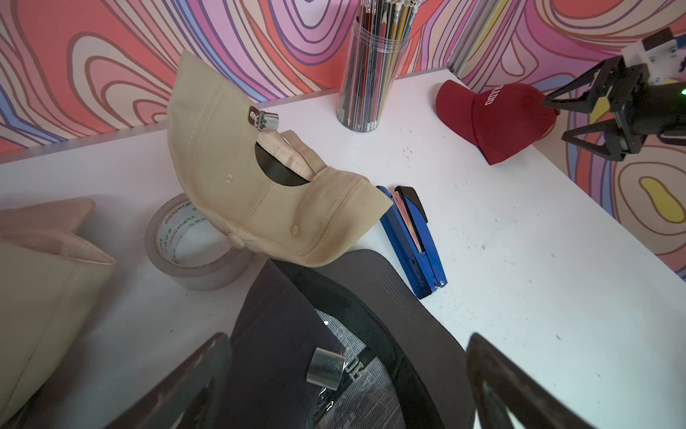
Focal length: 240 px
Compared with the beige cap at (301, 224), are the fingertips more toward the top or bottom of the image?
bottom
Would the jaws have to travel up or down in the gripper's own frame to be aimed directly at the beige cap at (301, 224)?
down
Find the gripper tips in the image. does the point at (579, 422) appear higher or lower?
lower
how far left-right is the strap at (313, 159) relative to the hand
left 3.9 cm
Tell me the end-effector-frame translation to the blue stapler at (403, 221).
right 8.4 cm, down 7.6 cm, forward 23.3 cm
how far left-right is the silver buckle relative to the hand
left 9.1 cm
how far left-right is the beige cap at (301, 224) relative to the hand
left 4.6 cm
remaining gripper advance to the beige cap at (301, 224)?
16.3 cm
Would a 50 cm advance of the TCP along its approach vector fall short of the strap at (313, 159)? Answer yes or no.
no
